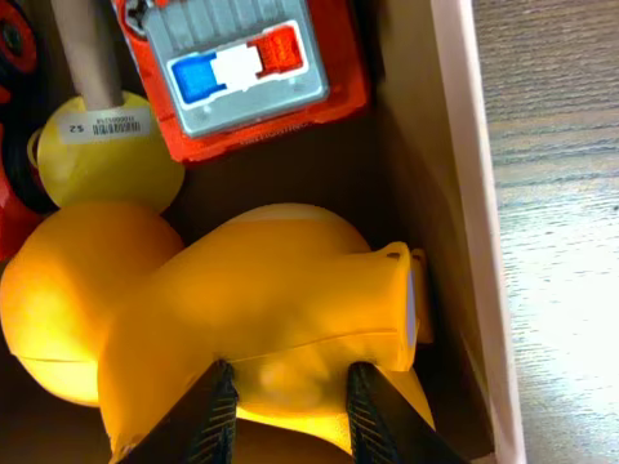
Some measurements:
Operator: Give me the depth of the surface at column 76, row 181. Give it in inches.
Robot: 5.5
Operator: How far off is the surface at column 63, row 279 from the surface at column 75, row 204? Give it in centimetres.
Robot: 2.9
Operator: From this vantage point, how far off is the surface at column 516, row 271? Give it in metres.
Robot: 0.190
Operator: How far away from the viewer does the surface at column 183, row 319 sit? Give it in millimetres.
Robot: 105
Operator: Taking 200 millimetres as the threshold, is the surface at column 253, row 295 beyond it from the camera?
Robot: No.
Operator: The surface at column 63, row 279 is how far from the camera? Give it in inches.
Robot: 4.9
